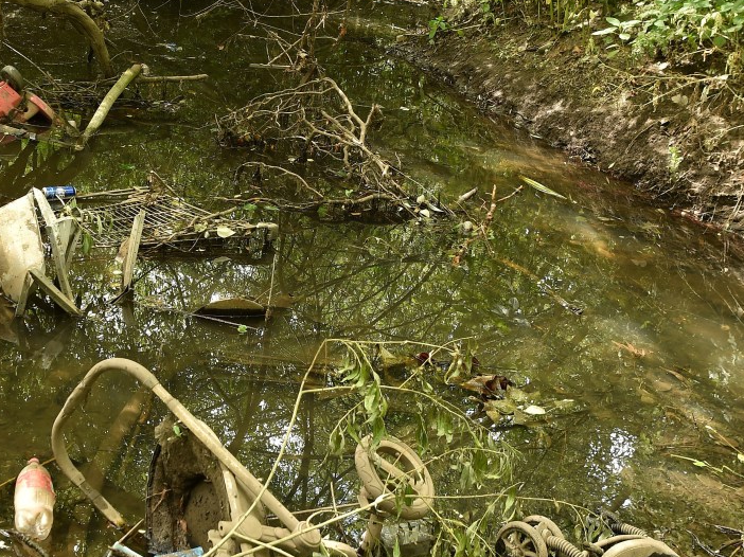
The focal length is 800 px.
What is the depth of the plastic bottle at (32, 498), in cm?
283.0
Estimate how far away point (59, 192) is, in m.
4.777
